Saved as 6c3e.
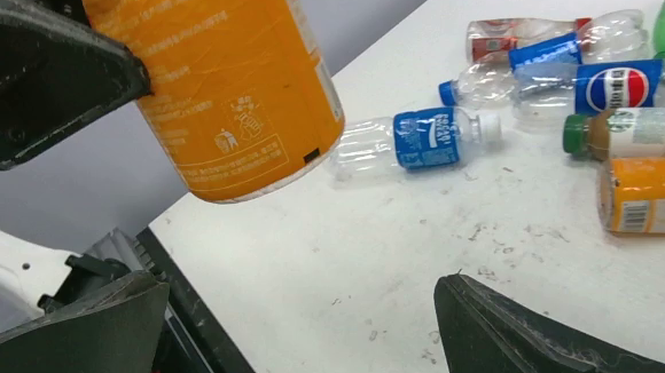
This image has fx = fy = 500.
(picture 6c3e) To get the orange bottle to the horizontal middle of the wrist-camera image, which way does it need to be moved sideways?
left
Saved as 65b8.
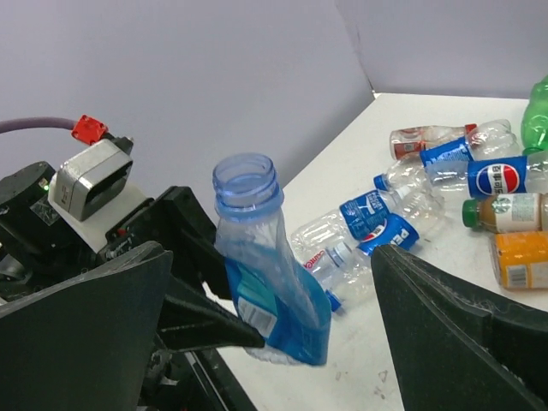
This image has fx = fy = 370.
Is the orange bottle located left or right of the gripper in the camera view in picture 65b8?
right
